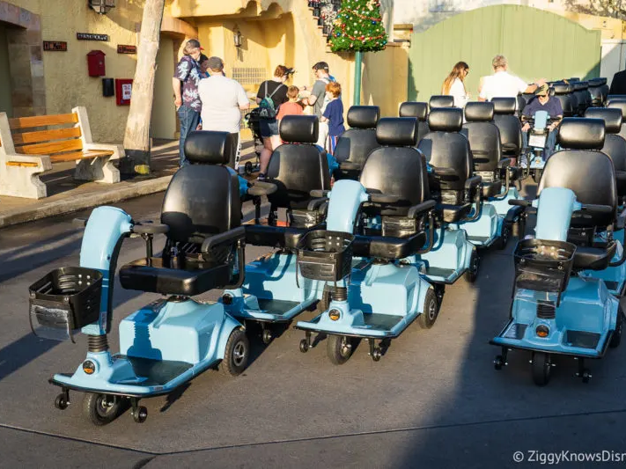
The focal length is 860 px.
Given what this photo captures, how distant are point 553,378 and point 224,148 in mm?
2441

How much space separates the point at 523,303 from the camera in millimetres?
5364

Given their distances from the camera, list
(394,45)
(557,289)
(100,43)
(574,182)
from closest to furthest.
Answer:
(557,289)
(574,182)
(100,43)
(394,45)

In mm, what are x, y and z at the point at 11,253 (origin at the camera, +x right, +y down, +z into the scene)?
(-2775, 178, 7918)

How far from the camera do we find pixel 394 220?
6.52 metres

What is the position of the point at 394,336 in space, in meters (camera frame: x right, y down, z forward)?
(0.50, 0.63, 5.27)

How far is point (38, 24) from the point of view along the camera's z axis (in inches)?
503

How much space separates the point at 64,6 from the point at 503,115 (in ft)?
23.6

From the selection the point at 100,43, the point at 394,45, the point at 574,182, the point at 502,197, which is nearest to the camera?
the point at 574,182

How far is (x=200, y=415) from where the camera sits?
4.53 m

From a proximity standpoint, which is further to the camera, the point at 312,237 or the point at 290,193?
the point at 290,193

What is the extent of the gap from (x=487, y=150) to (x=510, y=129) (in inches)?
48.7

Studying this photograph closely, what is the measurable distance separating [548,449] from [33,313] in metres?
2.56

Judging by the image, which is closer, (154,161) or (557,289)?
(557,289)

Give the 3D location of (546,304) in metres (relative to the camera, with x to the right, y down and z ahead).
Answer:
(1.35, 0.41, 4.96)

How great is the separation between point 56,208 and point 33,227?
2.22ft

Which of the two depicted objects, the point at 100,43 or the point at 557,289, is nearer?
the point at 557,289

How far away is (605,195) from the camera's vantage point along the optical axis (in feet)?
20.1

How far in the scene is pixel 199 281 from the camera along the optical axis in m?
4.83

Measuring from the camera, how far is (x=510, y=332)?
520 cm

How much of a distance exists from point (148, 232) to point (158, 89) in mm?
11965

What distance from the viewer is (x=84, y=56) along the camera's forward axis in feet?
45.5

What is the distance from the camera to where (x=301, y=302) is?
6024 millimetres
